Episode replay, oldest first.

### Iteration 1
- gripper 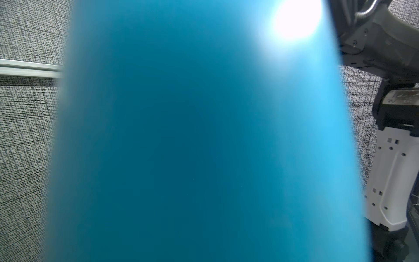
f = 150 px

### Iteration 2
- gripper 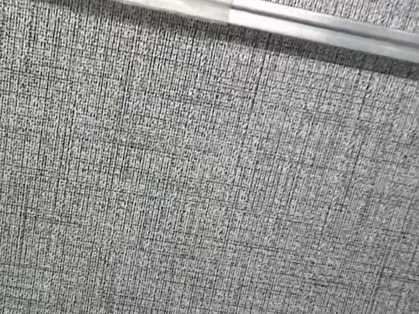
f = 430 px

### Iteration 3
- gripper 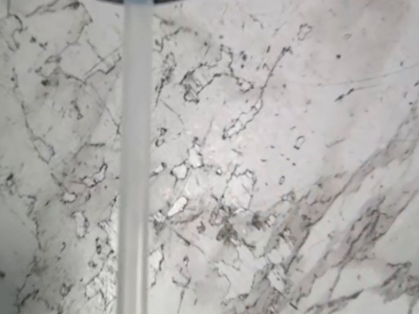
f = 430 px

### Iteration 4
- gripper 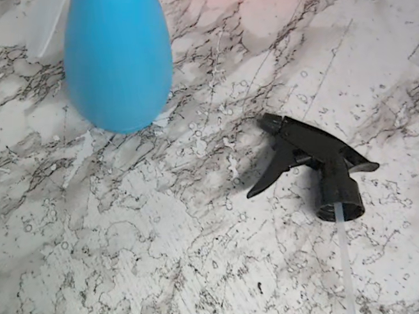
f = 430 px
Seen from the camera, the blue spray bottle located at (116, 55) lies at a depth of 0.25 m.
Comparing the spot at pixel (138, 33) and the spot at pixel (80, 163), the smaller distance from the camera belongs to the spot at pixel (138, 33).
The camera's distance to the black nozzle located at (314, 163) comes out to 0.34 m.
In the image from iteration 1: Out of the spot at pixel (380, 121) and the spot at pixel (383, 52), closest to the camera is the spot at pixel (383, 52).
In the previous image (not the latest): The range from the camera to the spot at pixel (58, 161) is 0.12 m.
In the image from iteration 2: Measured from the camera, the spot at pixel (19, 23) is 0.45 m away.
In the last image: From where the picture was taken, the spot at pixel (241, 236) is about 0.33 m away.
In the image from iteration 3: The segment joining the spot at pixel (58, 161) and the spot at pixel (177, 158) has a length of 0.04 m.
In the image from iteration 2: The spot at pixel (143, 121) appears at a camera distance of 0.52 m.
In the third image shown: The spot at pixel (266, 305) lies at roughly 0.16 m from the camera.
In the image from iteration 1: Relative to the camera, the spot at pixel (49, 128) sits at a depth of 0.39 m.
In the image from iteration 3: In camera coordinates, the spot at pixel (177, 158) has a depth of 0.14 m.
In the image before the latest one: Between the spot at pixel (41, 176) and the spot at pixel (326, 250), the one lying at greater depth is the spot at pixel (326, 250).
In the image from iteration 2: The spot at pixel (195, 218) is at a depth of 0.57 m.
